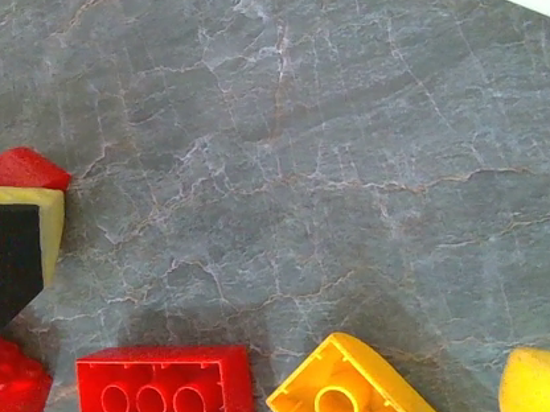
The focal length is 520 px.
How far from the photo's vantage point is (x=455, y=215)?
0.163 m

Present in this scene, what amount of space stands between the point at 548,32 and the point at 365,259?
8.7 centimetres

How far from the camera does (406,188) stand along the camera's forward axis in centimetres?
16.9

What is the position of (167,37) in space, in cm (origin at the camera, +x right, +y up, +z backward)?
(-4.4, 6.8, -20.3)

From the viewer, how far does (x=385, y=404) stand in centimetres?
15.8

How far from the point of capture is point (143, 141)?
208 millimetres

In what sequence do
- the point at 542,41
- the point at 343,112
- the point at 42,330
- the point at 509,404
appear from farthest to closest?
the point at 42,330
the point at 343,112
the point at 542,41
the point at 509,404

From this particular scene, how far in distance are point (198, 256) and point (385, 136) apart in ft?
0.271

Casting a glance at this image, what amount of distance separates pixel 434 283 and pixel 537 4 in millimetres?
84

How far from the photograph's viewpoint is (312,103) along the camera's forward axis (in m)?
0.180

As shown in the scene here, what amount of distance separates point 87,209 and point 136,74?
0.203 ft

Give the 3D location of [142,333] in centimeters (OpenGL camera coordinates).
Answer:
(-5.4, -5.2, -20.9)

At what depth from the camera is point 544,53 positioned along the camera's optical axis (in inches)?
6.03

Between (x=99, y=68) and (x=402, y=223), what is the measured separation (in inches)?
5.57

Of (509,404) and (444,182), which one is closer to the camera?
(509,404)

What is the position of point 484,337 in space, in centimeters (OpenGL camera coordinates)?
(6.3, -3.9, -16.1)

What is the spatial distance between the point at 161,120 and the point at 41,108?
68 mm

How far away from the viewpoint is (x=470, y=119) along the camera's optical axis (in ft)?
0.529

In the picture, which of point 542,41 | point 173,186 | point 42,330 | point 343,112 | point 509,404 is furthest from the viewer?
point 42,330

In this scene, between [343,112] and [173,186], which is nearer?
[343,112]

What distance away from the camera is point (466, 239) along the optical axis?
0.533ft

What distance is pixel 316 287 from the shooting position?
181mm
